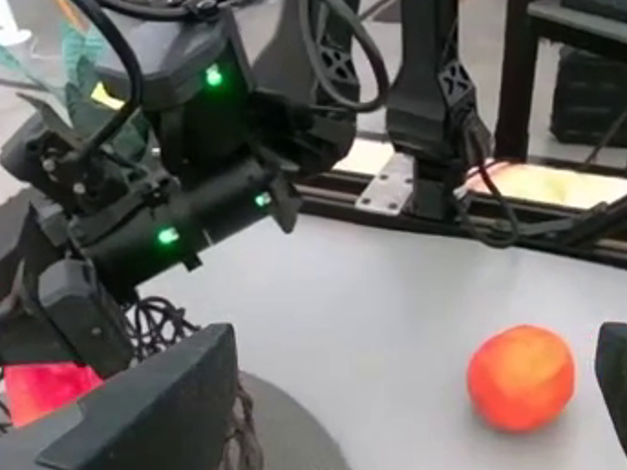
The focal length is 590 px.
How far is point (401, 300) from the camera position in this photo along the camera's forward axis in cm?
54.3

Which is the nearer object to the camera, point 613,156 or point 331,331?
point 331,331

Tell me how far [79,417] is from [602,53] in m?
1.07

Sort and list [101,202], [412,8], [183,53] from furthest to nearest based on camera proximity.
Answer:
[412,8] → [101,202] → [183,53]

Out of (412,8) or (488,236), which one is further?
(488,236)

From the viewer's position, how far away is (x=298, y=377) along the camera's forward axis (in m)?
0.48

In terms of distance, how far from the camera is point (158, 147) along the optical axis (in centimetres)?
32.8

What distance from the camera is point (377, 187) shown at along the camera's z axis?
0.67m

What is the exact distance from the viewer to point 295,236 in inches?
25.26

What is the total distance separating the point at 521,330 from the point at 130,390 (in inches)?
15.14

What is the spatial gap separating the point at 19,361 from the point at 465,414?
301mm

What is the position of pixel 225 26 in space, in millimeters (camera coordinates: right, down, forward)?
(-45, -108, 314)

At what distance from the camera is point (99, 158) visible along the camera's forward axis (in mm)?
324

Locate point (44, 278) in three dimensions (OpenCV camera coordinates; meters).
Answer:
(-0.129, 0.021, 0.294)

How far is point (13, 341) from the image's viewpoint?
32.0 cm

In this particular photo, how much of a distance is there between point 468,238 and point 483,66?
281.9cm

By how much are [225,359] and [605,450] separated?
39.2 cm

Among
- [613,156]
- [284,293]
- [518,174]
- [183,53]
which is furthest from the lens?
[613,156]

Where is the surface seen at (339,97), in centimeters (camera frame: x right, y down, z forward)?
(1.6, -8.3, 36.3)

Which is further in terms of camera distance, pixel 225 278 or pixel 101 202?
pixel 225 278

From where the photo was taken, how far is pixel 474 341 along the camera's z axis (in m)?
0.49

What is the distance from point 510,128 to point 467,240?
67.3cm

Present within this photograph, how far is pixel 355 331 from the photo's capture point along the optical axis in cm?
51.9
